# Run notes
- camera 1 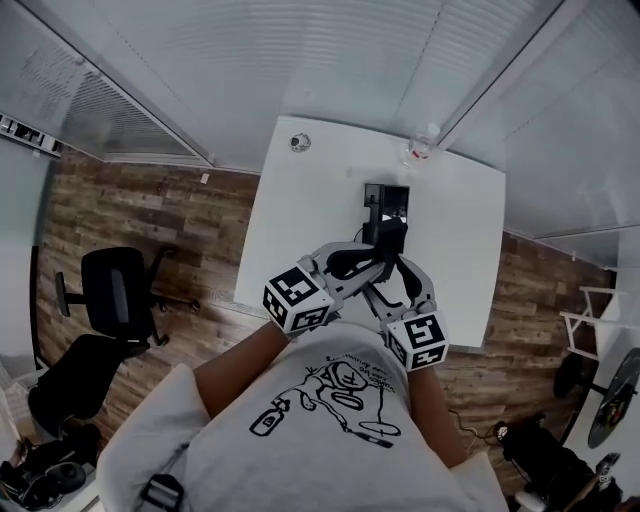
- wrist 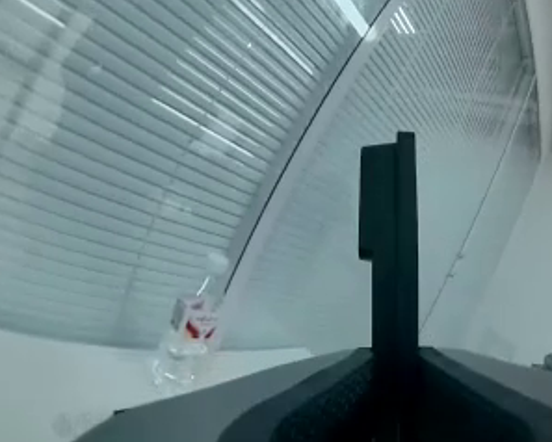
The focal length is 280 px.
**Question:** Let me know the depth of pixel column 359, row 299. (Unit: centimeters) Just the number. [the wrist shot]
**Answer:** 86.3

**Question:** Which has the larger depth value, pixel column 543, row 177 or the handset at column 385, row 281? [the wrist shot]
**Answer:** pixel column 543, row 177

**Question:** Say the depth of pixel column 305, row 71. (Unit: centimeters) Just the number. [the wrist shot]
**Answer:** 50.6

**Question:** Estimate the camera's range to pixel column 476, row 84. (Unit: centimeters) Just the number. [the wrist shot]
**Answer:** 80.5

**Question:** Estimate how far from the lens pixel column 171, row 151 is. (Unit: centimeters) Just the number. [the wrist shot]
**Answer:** 46.1

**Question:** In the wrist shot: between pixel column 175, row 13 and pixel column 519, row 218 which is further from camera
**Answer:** pixel column 519, row 218

